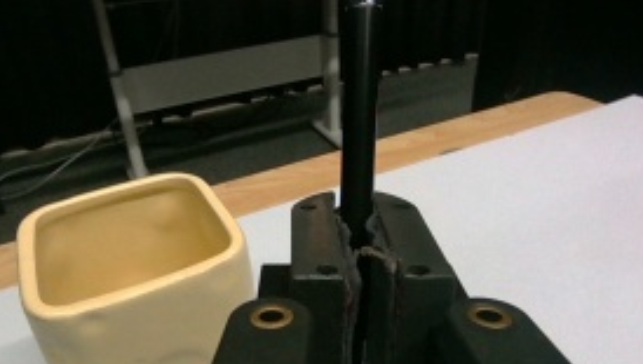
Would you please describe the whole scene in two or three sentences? In the foreground, a dark gripper grasps a slim black object, with a pale yellow open container to its left. They are over a table with a wooden edge and a white covering. Behind the table there is a metal-legged stand with a grey panel, in front of dark curtains.
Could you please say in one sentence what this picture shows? A dark gripper holds a slim black object upright beside a pale yellow, square-rimmed container on a table with a white surface.
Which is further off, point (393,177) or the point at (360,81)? It's point (393,177).
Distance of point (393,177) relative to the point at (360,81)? 36.9 centimeters or so.
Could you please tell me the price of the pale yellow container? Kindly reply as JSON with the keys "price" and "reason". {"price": null, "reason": "I'm sorry, but the price can't be told from the photo."}
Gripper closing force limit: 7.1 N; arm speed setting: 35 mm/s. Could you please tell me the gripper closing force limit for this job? It is 7.1 N.
